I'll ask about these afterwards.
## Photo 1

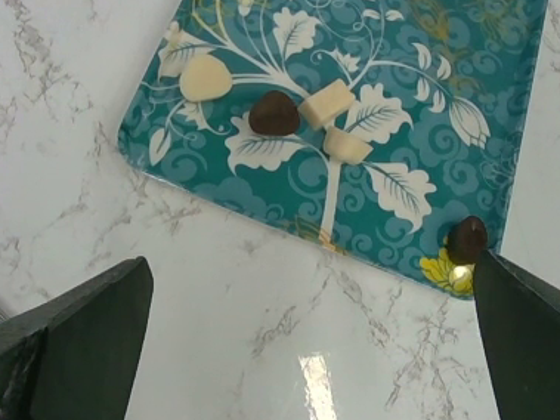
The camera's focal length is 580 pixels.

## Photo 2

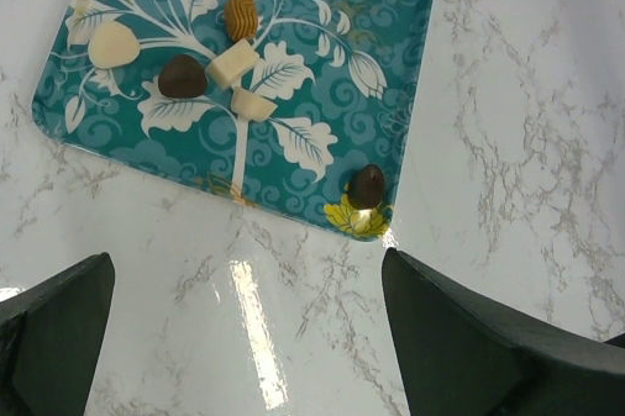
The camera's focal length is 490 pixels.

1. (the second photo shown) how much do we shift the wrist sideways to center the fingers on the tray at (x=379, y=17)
Right by 4.4 inches.
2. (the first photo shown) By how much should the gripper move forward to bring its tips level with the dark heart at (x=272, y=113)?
7.8 inches.
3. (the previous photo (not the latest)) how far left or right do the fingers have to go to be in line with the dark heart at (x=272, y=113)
Left by 1.0 inches.
